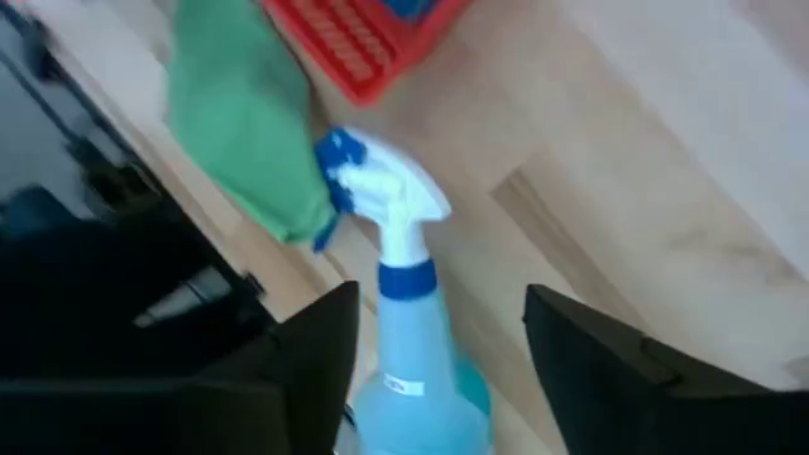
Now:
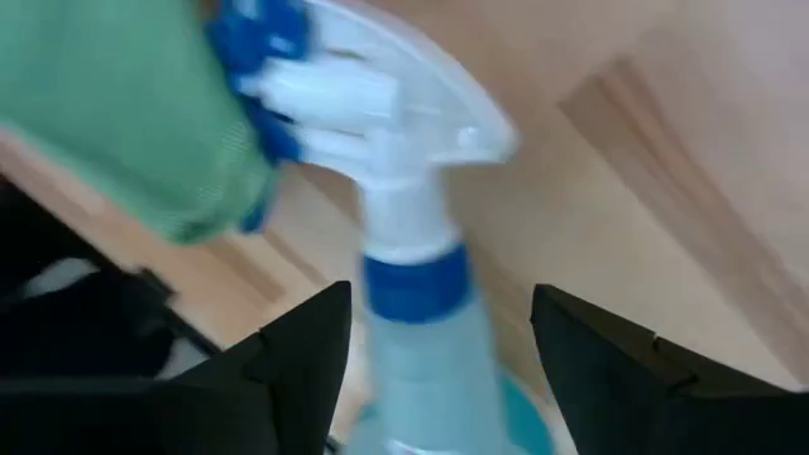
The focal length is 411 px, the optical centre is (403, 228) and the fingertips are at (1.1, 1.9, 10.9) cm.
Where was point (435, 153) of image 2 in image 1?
[415, 214]
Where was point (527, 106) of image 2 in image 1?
[471, 193]
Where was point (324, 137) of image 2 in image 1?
[365, 201]
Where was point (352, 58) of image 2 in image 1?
[382, 166]
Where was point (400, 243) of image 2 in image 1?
[398, 257]
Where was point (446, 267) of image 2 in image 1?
[422, 271]
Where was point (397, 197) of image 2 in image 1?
[398, 234]
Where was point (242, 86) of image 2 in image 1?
[329, 174]
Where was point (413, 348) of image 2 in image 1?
[402, 315]
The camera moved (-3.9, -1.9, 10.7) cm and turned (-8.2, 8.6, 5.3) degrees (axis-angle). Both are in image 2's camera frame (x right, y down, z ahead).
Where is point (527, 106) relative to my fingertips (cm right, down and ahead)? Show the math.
Same point in image 1: (471, 193)
Lens distortion: small
Without the rotation = (471, 193) rotated by (8.2, -8.6, -5.3) degrees = (403, 130)
Shift in x = 403 − 527 = -124 px
Pixels from centre = 403 − 403 = 0 px
Depth = (focal length × move right − pixels from centre × move ahead) ÷ shift = (411 × (-3.9) − 0 × 10.7) ÷ (-124) = (-1602.9 − 0) ÷ (-124) = -1602.9 ÷ (-124) = 12.9 cm
Right of the camera = (x − centre x) × depth ÷ focal length = (527 − 403) × 12.9 ÷ 411 = 3.9 cm
Down from the camera = (y − centre y) × depth ÷ focal length = (106 − 228) × 12.9 ÷ 411 = -3.8 cm
Offset = (right, down, depth) − fingertips = (3.9, -3.8, 12.9) − (1.1, 1.9, 10.9) = (2.8, -5.7, 2.0) cm
Would closing now pinch that exact spot? no
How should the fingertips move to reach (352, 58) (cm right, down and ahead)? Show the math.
Same point in image 1: (382, 166)
Lens distortion: small
Without the rotation = (382, 166) rotated by (8.2, -8.6, -5.3) degrees = (309, 107)
Shift in y = 107 − 58 = 49 px
Pixels from centre = 107 − 228 = -121 px
Depth = (focal length × move down − pixels from centre × move ahead) ÷ shift = (411 × (-1.9) − (-121) × 10.7) ÷ 49 = (-780.9 − (-1294.7)) ÷ 49 = 513.8 ÷ 49 = 10.5 cm
Right of the camera = (x − centre x) × depth ÷ focal length = (352 − 403) × 10.5 ÷ 411 = -1.3 cm
Down from the camera = (y − centre y) × depth ÷ focal length = (58 − 228) × 10.5 ÷ 411 = -4.3 cm
Offset = (right, down, depth) − fingertips = (-1.3, -4.3, 10.5) − (1.1, 1.9, 10.9) = (-2.4, -6.2, -0.4) cm
Would closing now pinch that exact spot? no
